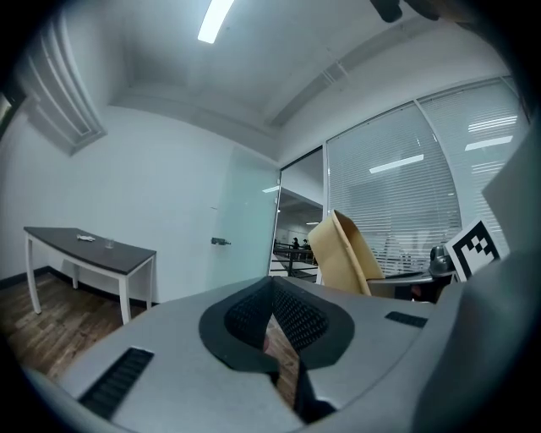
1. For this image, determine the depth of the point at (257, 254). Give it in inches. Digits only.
78.5
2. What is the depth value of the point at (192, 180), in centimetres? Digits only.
157.1
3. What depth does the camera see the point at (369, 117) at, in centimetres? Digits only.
105.9
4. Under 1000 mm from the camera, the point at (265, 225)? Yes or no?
No
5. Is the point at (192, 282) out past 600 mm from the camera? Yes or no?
Yes
